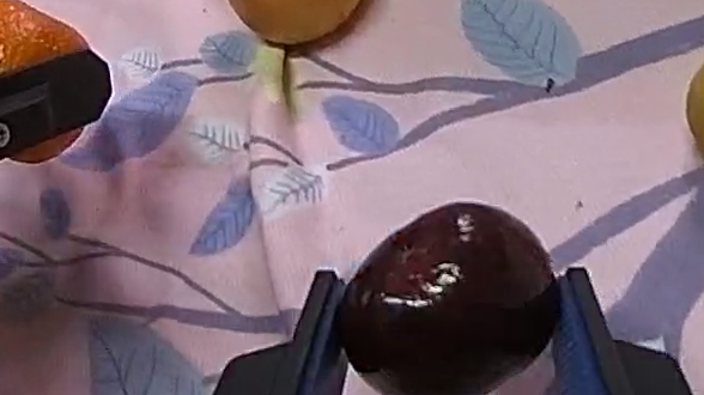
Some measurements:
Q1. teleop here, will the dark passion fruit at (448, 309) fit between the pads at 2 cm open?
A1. Nope

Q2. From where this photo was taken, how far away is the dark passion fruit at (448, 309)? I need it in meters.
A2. 0.101 m

